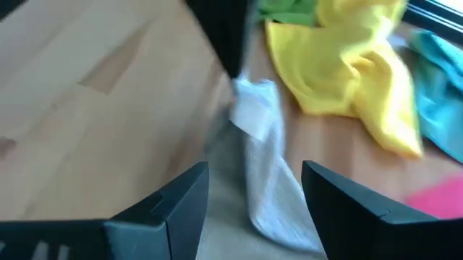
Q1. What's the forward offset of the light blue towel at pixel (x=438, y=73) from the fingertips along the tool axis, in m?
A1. 0.248 m.

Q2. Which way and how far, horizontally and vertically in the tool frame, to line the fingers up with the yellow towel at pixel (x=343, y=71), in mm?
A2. Right by 117 mm, up by 24 mm.

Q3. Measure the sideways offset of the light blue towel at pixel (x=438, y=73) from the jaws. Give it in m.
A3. Right by 0.282 m.

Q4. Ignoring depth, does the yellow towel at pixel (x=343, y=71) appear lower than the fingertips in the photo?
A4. No.

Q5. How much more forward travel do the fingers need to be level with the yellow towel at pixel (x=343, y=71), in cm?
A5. 18.7 cm.

